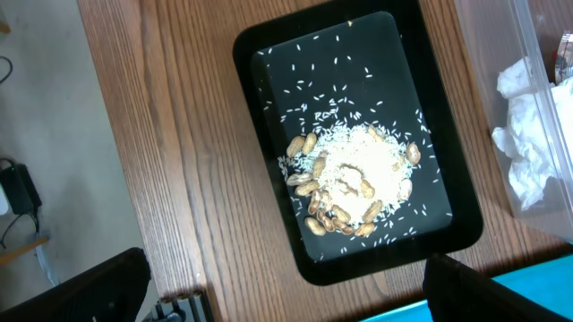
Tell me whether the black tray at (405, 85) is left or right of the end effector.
I'd say right.
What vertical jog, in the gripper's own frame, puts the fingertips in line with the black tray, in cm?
Roughly 0.8cm up.
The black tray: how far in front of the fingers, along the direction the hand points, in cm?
25.1cm forward.
